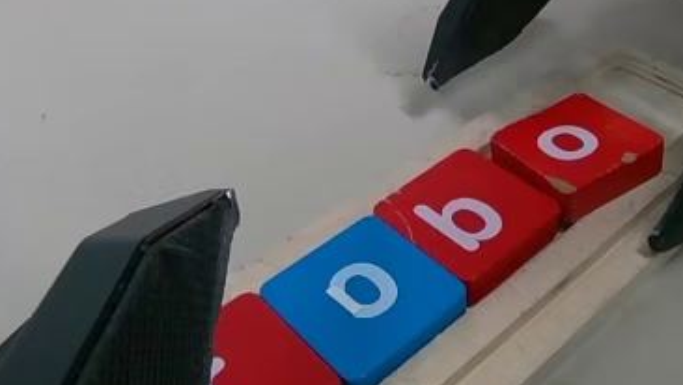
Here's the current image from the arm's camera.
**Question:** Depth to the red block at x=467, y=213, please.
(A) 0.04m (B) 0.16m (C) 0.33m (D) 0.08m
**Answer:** B

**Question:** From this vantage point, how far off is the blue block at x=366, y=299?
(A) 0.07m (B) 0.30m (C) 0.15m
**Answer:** C

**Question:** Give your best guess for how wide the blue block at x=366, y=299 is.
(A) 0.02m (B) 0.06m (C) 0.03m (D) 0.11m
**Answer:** C

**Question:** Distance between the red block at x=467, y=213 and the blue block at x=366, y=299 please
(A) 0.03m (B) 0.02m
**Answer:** A

